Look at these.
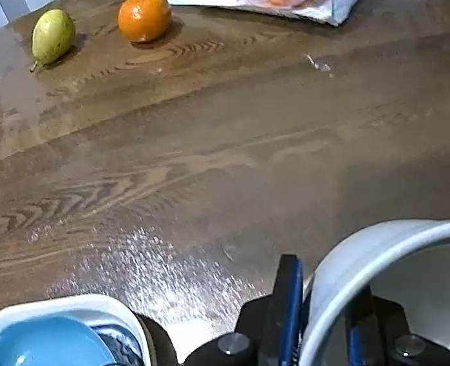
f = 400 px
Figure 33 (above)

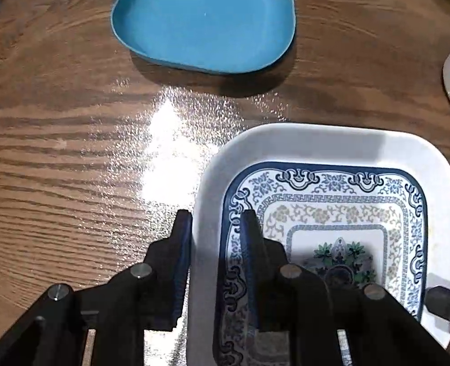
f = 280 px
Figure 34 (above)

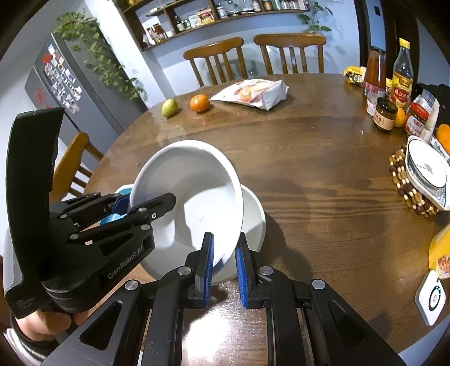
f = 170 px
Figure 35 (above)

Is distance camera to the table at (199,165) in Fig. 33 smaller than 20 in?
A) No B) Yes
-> B)
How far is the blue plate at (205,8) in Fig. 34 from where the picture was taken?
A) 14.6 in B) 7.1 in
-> B)
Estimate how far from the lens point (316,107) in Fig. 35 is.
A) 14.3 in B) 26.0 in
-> A)
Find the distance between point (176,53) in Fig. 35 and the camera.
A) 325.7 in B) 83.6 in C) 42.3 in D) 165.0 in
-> C)
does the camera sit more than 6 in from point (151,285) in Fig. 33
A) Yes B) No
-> A)
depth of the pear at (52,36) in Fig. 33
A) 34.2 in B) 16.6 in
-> B)
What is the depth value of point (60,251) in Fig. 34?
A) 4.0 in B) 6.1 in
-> B)
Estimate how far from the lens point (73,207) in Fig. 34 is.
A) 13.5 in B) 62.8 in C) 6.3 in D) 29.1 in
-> C)
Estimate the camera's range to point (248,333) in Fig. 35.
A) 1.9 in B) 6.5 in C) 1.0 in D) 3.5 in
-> B)
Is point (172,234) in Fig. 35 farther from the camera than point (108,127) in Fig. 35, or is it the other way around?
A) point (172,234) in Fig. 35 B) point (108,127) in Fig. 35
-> B)
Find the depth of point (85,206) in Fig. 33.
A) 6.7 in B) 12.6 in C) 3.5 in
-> B)
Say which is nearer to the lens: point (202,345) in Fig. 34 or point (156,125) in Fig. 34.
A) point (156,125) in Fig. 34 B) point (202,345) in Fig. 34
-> B)
